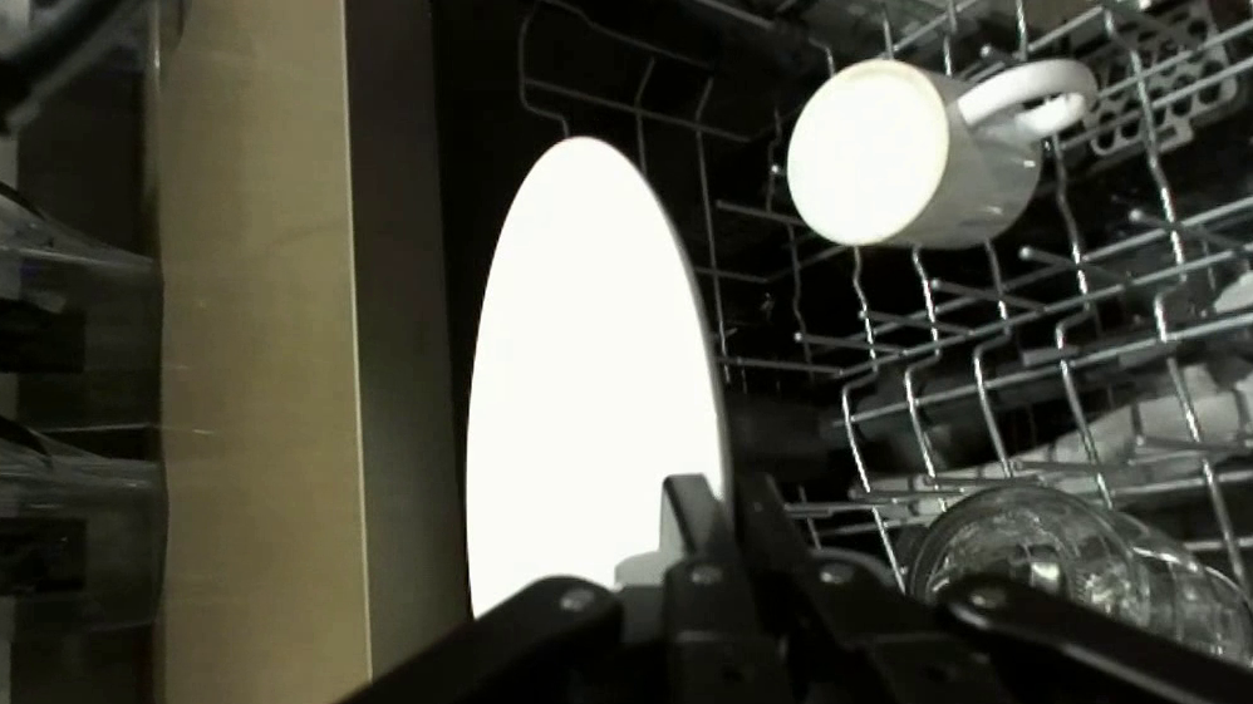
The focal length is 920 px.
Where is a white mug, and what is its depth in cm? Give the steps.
Position in the image: (913, 148)
Opposite edges: (788, 155), (1041, 153)
Span in the image = √((1041 - 788)² + (155 - 153)²) = 253 px
Physical span ≈ 11.7 cm
Distance = focal length × physical span / span in the image = 920 × 11.7 / 253 = 42.5 cm
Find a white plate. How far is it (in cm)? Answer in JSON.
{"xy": [539, 459], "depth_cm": 29.1}
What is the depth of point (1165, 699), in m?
0.101
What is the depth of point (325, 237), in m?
0.395
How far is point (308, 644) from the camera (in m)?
0.414
